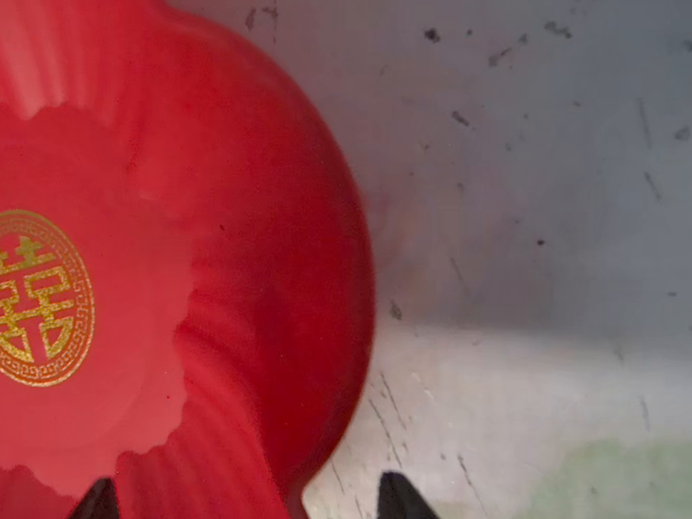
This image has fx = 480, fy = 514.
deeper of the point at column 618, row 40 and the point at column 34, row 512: the point at column 34, row 512
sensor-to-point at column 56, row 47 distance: 11.6 cm
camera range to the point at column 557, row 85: 12.1 cm
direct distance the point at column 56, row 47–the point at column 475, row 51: 11.0 cm
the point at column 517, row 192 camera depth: 12.7 cm
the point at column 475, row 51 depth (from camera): 12.2 cm
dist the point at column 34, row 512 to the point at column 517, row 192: 17.6 cm
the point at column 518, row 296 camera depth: 13.1 cm
